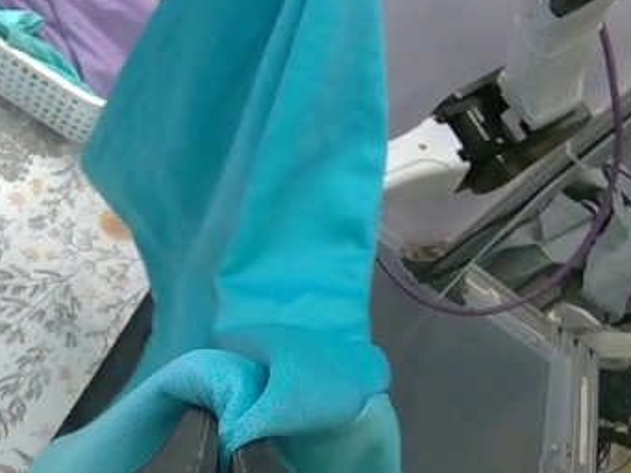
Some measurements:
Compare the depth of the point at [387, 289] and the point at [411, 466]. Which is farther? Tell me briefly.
The point at [387, 289] is further.
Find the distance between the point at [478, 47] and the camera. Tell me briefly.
I'd say 83.3 cm.
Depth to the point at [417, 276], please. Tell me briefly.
Around 99.3 cm.
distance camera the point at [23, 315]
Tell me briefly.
It's roughly 62.9 cm from the lens.
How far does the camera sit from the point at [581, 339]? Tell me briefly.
The point at [581, 339] sits about 111.6 cm away.
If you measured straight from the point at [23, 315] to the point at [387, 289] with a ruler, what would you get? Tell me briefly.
Somewhere around 47.0 cm.
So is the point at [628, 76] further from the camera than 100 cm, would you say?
no
